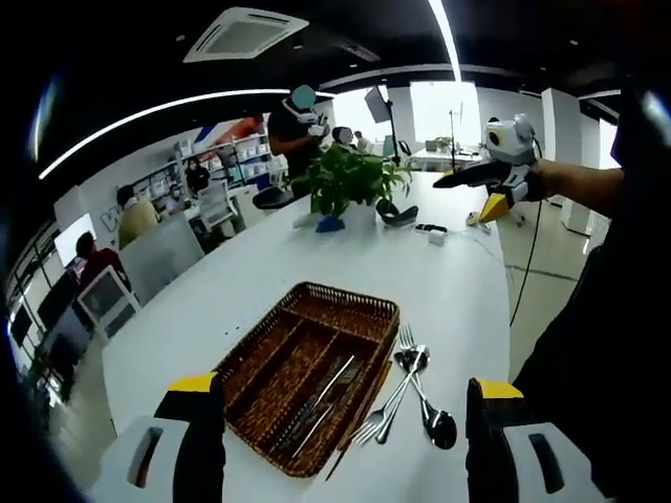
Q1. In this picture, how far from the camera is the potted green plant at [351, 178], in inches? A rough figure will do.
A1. About 26 in.

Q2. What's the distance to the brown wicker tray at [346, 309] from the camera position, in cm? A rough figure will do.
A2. About 49 cm.

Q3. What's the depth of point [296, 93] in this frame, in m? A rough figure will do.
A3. About 1.08 m.

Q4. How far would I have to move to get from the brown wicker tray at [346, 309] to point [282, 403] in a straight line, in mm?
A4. About 247 mm.

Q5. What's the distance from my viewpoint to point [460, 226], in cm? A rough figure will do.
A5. About 75 cm.

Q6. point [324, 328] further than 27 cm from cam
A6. Yes.

